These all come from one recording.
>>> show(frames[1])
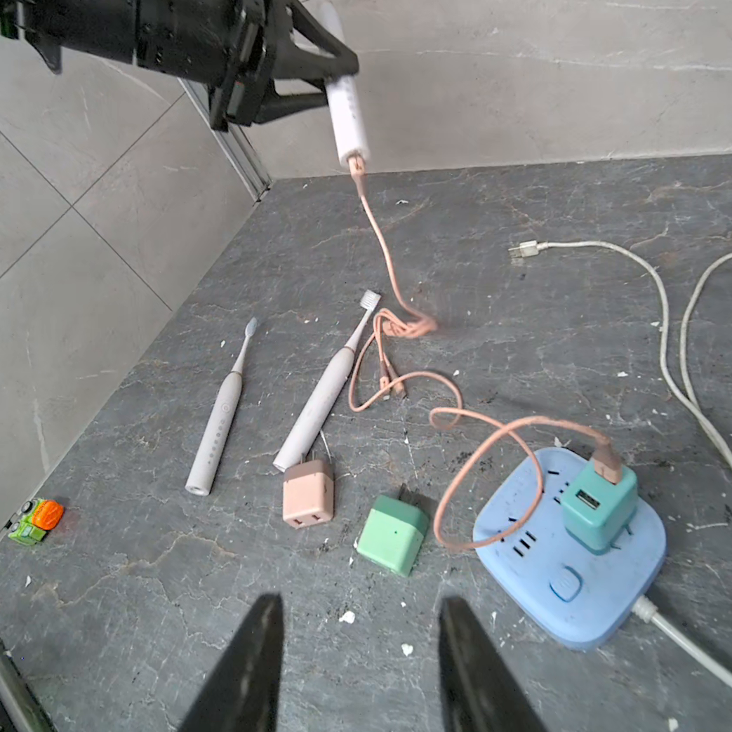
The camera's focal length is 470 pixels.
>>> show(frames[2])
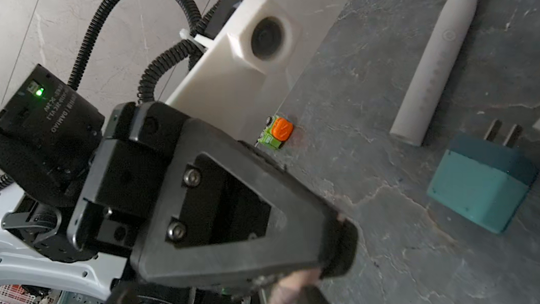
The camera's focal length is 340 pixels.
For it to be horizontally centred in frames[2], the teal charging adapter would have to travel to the left.
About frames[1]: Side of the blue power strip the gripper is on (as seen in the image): left
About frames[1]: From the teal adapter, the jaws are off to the left as seen in the photo.
